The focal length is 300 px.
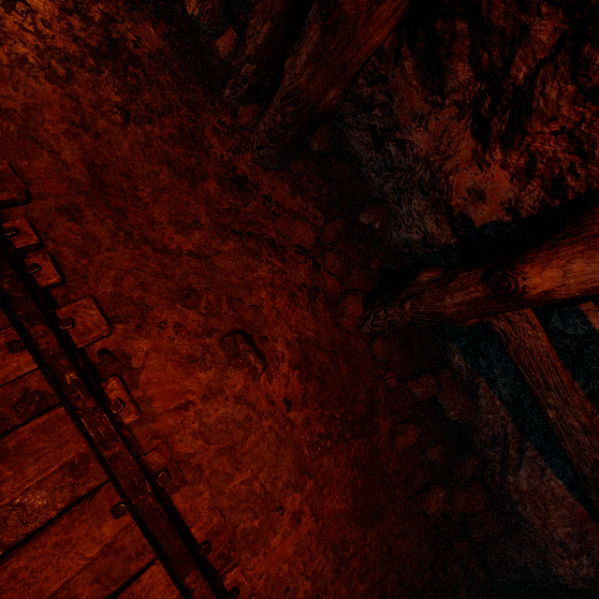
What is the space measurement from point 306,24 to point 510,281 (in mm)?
2634

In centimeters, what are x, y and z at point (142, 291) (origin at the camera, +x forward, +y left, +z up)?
(175, 92, 5)

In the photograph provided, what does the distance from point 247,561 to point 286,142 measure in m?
2.56

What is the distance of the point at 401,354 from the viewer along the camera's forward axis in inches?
105

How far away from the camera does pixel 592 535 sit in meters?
2.21

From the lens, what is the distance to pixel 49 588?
3.89 feet

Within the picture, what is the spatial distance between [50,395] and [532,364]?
8.98 feet

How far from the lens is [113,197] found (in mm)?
1745

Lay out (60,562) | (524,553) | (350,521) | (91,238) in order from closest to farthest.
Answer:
(60,562), (91,238), (350,521), (524,553)

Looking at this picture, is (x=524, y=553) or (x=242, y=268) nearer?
(x=242, y=268)

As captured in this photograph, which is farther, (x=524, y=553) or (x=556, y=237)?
(x=524, y=553)

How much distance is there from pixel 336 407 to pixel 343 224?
147cm

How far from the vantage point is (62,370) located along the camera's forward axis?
129cm

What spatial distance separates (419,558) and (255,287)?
2.35 meters

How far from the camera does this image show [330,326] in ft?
7.65

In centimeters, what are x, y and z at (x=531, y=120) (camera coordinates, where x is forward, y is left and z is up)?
(167, -129, 100)

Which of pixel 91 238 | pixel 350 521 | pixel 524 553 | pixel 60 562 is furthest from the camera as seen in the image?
pixel 524 553

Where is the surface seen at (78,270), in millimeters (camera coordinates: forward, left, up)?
(1626, 1202, 160)

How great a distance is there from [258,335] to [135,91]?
66.9 inches

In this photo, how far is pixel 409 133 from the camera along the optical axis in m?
2.44

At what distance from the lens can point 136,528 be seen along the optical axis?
4.63 feet

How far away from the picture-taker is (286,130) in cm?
206
